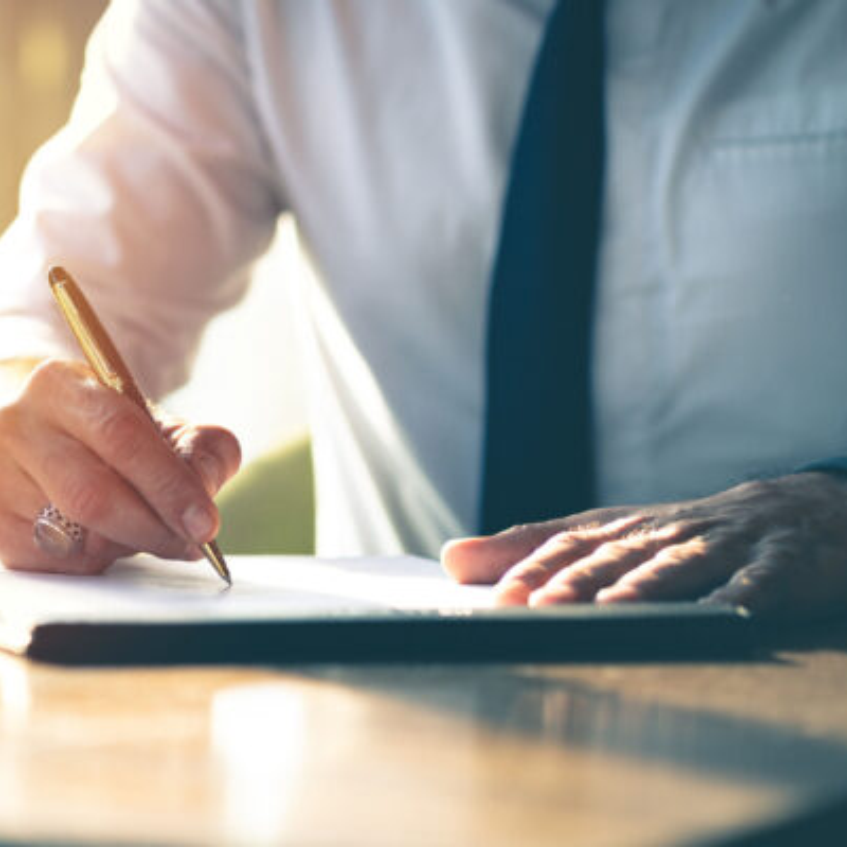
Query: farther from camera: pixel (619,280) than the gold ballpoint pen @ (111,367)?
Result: yes
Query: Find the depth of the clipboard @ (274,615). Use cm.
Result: 66.4 centimeters
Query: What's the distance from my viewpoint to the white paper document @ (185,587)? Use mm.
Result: 788 millimeters
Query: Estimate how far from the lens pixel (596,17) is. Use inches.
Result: 43.6 inches
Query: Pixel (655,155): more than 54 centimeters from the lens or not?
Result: yes
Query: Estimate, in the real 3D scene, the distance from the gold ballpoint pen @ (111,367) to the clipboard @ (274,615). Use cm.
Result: 23.7 centimeters
